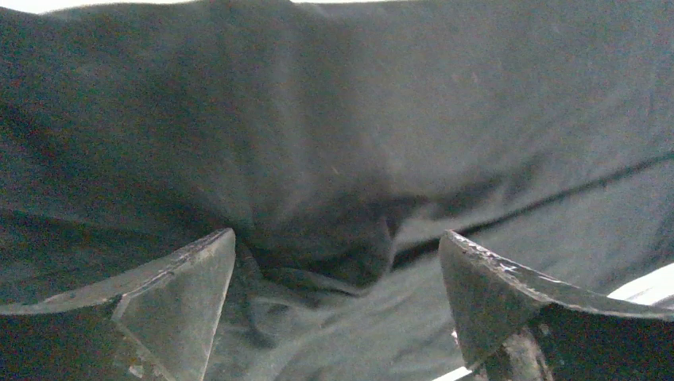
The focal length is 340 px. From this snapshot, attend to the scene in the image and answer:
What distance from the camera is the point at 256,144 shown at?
14.6 centimetres

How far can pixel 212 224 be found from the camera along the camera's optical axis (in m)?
0.150

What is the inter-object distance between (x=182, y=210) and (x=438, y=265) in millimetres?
154

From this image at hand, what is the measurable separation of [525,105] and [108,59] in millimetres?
204

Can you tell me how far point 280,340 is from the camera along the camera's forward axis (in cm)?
19.0

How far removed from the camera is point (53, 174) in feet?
0.399

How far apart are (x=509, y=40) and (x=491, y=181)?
0.260 feet

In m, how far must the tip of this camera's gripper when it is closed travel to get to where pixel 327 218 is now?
0.024

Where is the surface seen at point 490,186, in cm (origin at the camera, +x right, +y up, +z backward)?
(9.3, 0.5, -20.9)

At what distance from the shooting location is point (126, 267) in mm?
141

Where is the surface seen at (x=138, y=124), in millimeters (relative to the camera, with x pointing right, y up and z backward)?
(-74, 26, -125)

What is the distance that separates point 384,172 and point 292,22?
0.082 meters

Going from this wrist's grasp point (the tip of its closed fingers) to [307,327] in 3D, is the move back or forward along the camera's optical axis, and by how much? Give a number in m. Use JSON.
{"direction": "forward", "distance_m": 0.045}

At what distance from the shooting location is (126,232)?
13.9 cm

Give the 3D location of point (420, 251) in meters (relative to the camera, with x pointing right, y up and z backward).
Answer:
(0.049, -0.034, -0.205)

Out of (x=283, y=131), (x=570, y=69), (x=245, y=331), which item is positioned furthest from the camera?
(x=570, y=69)

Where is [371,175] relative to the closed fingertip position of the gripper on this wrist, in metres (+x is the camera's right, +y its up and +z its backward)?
(0.019, 0.028, -0.024)

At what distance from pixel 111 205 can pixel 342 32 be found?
11.6 centimetres

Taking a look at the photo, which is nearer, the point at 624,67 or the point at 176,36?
the point at 176,36

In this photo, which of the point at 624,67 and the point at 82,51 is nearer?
the point at 82,51

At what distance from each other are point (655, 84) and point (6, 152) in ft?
1.175

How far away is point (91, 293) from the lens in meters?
0.079

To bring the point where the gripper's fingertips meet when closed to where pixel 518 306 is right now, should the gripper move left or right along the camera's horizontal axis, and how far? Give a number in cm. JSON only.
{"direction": "right", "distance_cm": 4.6}

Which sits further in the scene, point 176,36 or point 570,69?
point 570,69

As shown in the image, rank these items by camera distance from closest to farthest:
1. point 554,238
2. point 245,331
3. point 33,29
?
point 33,29 < point 245,331 < point 554,238

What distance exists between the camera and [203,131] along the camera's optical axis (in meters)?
0.136

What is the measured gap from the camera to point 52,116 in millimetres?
115
